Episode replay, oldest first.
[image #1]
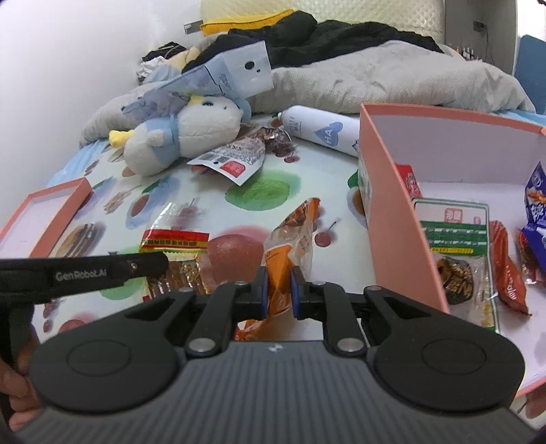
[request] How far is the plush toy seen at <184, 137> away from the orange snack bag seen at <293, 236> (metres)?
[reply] 0.319
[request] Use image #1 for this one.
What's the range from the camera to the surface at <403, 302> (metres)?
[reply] 0.077
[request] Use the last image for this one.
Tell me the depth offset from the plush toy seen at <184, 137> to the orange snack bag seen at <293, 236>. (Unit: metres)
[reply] -0.237
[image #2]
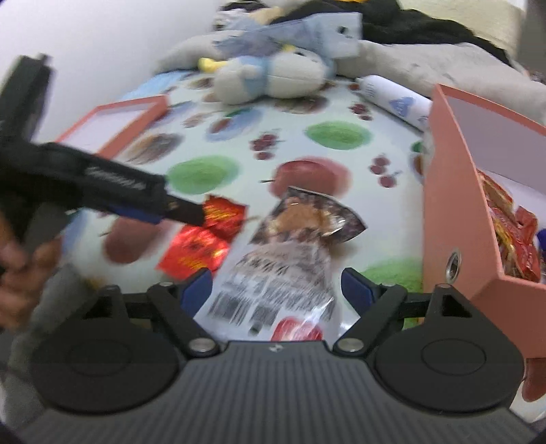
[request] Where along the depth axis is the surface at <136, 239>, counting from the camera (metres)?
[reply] 0.259
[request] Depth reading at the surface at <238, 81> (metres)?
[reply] 0.417
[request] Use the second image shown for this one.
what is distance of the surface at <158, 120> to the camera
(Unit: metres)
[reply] 0.469
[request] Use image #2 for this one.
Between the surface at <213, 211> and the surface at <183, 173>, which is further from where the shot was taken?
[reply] surface at <183, 173>
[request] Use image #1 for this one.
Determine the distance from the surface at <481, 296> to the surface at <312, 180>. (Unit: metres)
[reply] 0.266
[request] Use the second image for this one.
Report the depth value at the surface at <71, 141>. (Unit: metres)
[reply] 0.475
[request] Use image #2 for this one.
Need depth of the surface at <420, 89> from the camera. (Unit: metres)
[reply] 0.457
